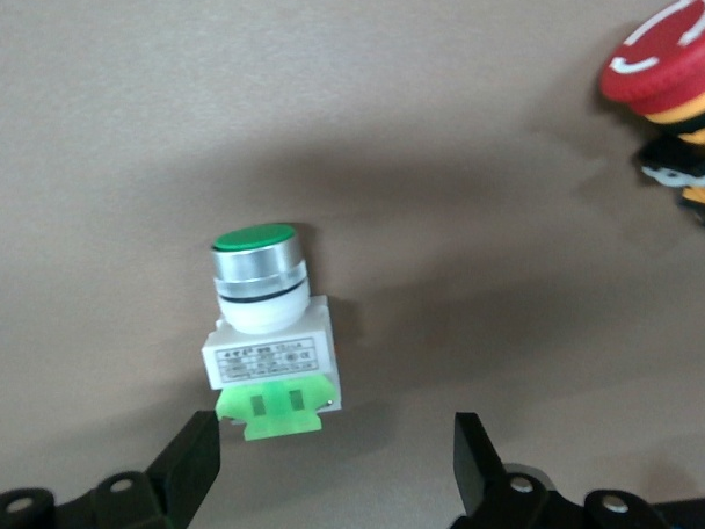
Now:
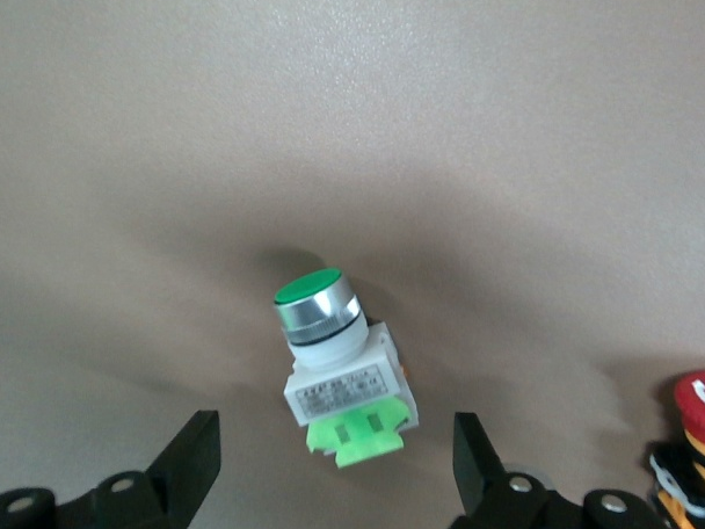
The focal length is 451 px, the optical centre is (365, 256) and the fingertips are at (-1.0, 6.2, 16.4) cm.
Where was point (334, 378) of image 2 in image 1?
[262, 344]
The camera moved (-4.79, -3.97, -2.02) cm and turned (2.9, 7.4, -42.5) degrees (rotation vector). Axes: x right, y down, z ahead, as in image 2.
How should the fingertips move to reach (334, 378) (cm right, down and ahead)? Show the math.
Match in image 1: (262, 344)
Lens distortion: small
With the camera's turn undone = (262, 344) rotated by (-2.9, -7.4, 42.5) degrees = (160, 251)
Shift in x = 160 - 334 = -174 px
Pixels from centre = 160 - 365 = -205 px
Depth = (focal length * move right - pixels from centre * move ahead) / shift = (451 * (-4.79) - (-205) * (-2.02)) / (-174) = (-2160.29 - 414.1) / (-174) = -2574.39 / (-174) = 14.8 cm
Right of the camera = (x - centre x) * depth / focal length = (334 - 365) * 14.8 / 451 = -1.0 cm
Down from the camera = (y - centre y) * depth / focal length = (378 - 256) * 14.8 / 451 = 4.0 cm
Offset = (right, down, depth) - fingertips = (-1.0, 4.0, 14.8) - (-1.0, 6.2, 16.4) = (0.0, -2.2, -1.6) cm
If I closed now, would that point be between the fingertips? no
